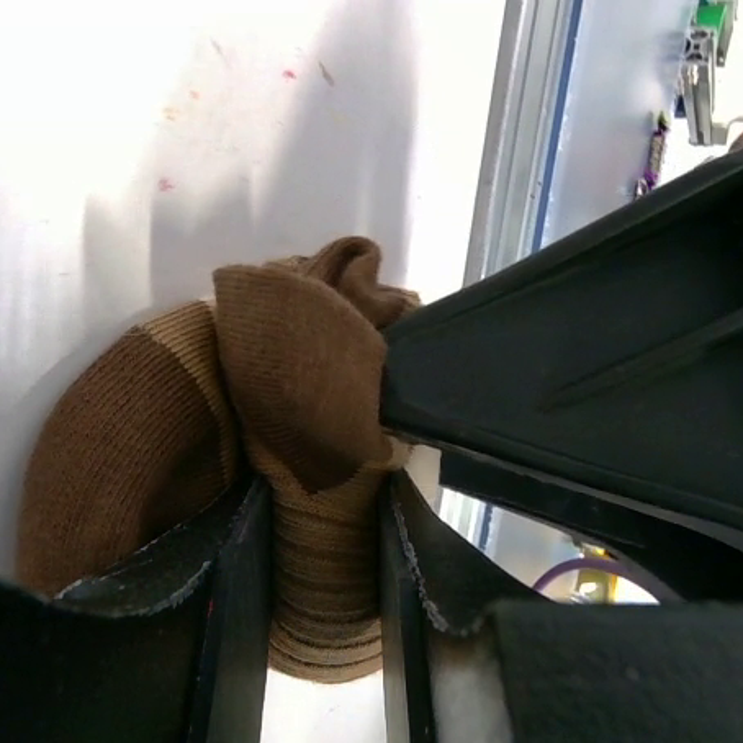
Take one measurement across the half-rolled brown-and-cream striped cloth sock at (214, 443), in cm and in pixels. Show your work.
Physical span ≈ 6.4 cm
Opposite edges: (46, 422), (400, 467)
Span in pixels = sqrt((400 - 46)^2 + (467 - 422)^2) = 357 px
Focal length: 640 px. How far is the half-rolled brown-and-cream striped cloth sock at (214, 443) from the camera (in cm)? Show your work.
Depth = focal length * physical span / span in pixels = 640 * 6.4 / 357 = 11.5 cm
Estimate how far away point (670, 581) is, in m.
0.159
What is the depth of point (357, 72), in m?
0.160
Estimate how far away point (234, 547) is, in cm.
9.1
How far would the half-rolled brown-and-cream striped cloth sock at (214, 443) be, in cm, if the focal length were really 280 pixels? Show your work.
Depth = focal length * physical span / span in pixels = 280 * 6.4 / 357 = 5.0 cm
